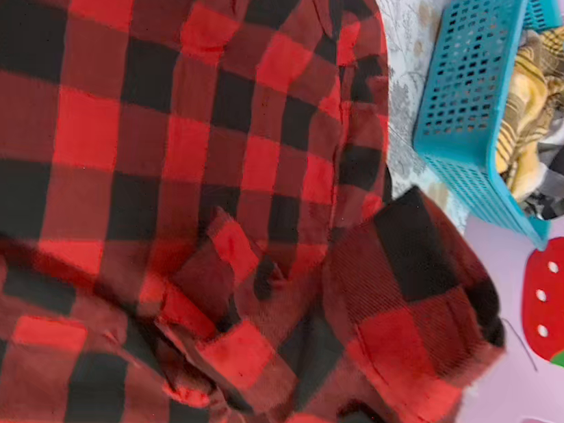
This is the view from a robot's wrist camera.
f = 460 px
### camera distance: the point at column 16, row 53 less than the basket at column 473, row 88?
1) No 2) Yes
2

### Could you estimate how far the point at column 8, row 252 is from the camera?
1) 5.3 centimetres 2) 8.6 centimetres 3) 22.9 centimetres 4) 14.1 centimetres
3

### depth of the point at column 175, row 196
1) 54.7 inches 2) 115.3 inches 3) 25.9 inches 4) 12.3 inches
4

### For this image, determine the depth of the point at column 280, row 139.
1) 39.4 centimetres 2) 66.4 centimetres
1

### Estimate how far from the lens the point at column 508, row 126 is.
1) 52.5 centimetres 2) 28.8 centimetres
1

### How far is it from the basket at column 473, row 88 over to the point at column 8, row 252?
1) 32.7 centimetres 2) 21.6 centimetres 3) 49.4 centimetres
3

